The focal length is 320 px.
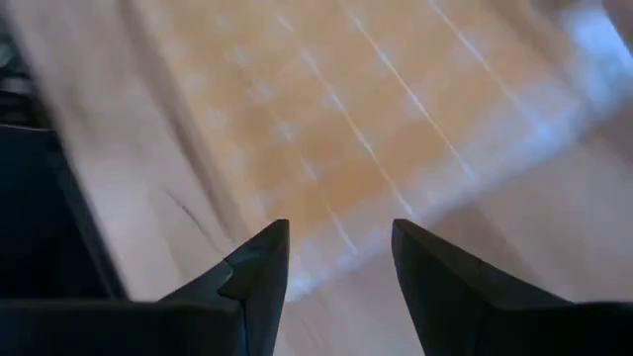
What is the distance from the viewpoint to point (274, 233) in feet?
0.29

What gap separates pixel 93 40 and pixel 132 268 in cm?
19.8

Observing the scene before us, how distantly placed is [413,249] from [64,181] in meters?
0.30

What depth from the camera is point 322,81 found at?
0.20 m

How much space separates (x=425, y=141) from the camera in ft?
0.56

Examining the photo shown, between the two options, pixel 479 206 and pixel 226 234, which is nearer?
pixel 479 206

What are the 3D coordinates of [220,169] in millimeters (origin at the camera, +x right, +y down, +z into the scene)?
(-64, -7, 219)

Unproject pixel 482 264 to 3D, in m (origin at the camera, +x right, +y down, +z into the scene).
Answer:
(0.037, 0.019, 0.071)

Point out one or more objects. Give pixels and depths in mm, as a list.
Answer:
- orange cloth [336, 130]: 191 mm

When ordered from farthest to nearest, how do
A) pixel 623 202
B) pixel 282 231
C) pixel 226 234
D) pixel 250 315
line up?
1. pixel 226 234
2. pixel 623 202
3. pixel 282 231
4. pixel 250 315

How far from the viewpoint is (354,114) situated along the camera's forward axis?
18.7 centimetres

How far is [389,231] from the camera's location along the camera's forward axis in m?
0.18

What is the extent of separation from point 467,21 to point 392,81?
0.05m

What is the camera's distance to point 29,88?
0.937ft

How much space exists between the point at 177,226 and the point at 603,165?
9.73 inches

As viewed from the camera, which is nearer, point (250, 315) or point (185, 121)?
point (250, 315)

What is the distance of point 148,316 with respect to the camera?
0.04m

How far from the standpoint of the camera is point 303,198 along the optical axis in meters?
0.20
